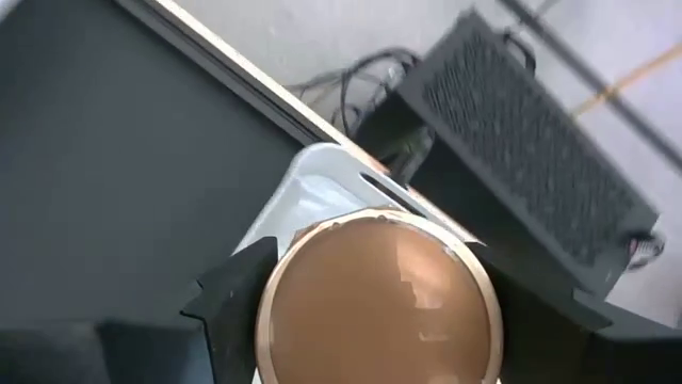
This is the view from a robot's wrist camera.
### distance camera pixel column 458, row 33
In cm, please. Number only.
64.8

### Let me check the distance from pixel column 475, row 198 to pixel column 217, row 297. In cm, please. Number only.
67.5

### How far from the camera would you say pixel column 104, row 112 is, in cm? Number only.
26.5

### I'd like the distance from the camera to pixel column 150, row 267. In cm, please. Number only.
26.7

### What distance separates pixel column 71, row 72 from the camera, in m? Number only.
0.261

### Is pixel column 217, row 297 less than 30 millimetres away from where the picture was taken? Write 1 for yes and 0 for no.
0

